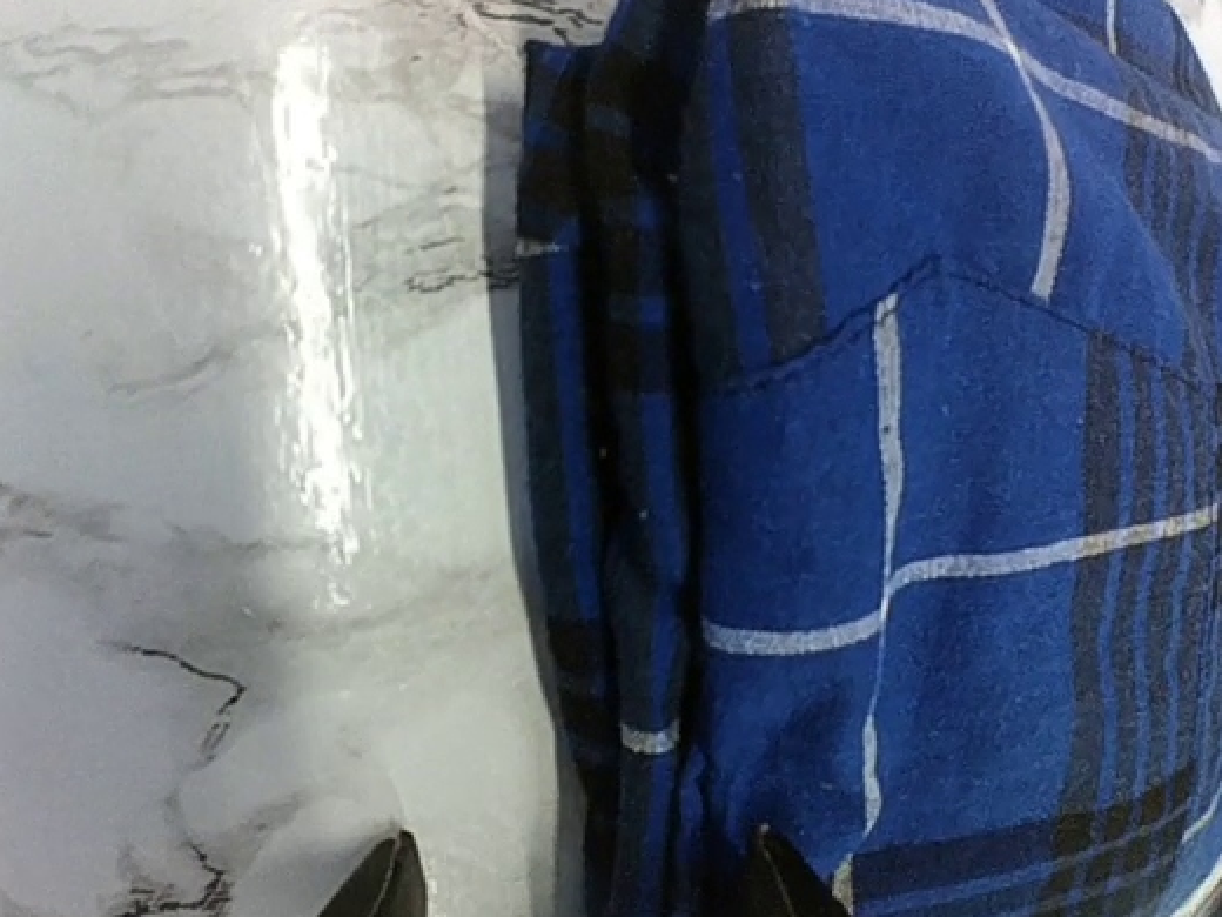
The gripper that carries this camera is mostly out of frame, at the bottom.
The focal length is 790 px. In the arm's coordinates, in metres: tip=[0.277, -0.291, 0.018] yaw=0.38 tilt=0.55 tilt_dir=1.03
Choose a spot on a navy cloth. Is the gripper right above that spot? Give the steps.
Navy cloth: pixel (917, 285)
Spot straight below the gripper: (544, 834)
Error right in the picture ≈ 0.032 m
Error up in the picture ≈ 0.073 m
Picture right, in the arm's axes = (cos(yaw), sin(yaw)) = (cos(0.38), sin(0.38)) = (0.929, 0.371)
Picture up, in the arm's axes = (-sin(yaw), cos(yaw)) = (-0.371, 0.929)
Move = error right · picture right + error up · picture up = 0.032 · (0.929, 0.371) + 0.073 · (-0.371, 0.929) = (0.003, 0.080) m
Target = tip + move = (0.277, -0.291) + (0.003, 0.080) = (0.280, -0.211) m
Distance to move = √(0.003² + 0.080²) = 0.080 m
Lined up (within 0.02 m)? 0.080 ≥ 0.02, so no
